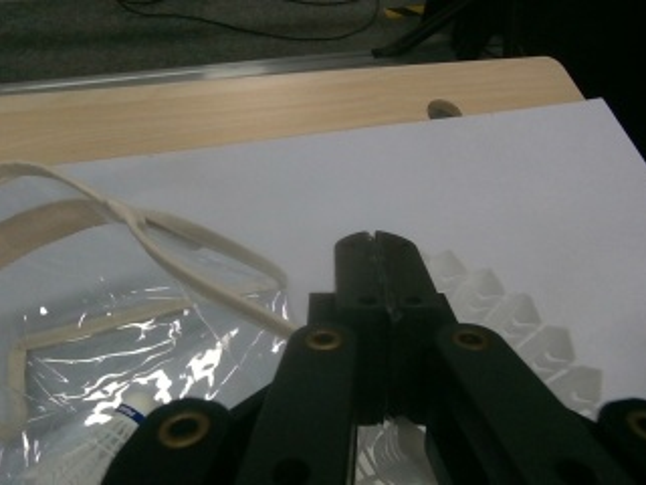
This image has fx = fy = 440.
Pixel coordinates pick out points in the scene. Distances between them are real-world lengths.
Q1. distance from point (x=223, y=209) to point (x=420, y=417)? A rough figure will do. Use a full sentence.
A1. The distance from point (x=223, y=209) to point (x=420, y=417) is 34 cm.

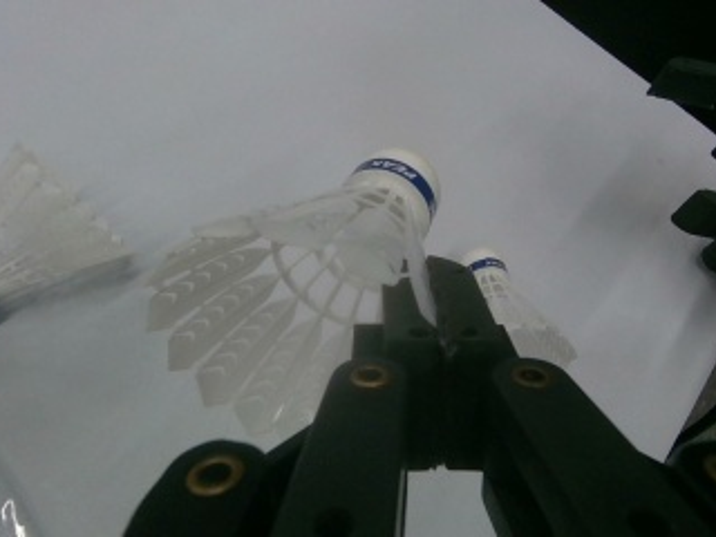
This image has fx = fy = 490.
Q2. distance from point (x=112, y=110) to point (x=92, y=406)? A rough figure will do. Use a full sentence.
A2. The distance from point (x=112, y=110) to point (x=92, y=406) is 17 cm.

